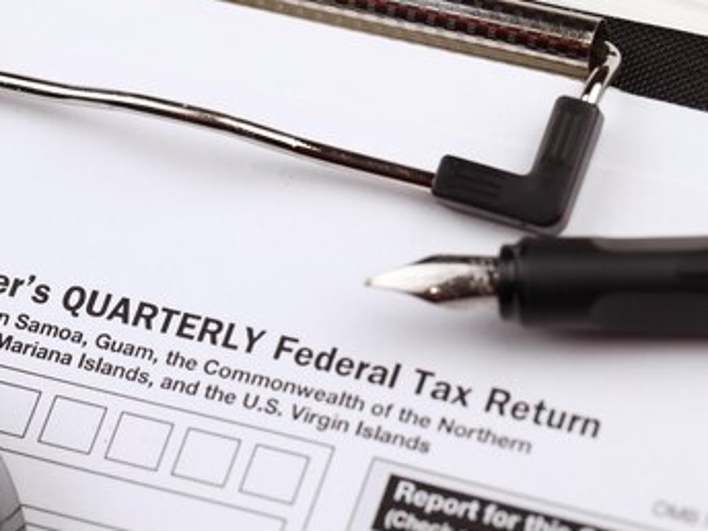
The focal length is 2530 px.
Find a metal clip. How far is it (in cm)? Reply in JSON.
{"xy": [445, 186], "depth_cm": 33.3}
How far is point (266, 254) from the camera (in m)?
0.338
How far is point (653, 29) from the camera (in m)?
0.344
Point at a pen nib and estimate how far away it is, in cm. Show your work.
Pixel: (443, 278)
Edges: (369, 280), (497, 278)
Size in pixels = √((497 - 369)² + (280 - 278)²) = 128 px
Real size ≈ 1.6 cm
Distance from the camera = focal length · real size / size in pixels = 2530 · 1.6 / 128 = 31.6 cm
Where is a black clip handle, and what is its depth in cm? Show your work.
Pixel: (534, 186)
Edges: (457, 208), (599, 134)
Size in pixels = √((599 - 457)² + (208 - 134)²) = 160 px
Real size ≈ 2.1 cm
Distance from the camera = focal length · real size / size in pixels = 2530 · 2.1 / 160 = 33.2 cm
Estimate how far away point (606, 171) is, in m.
0.335
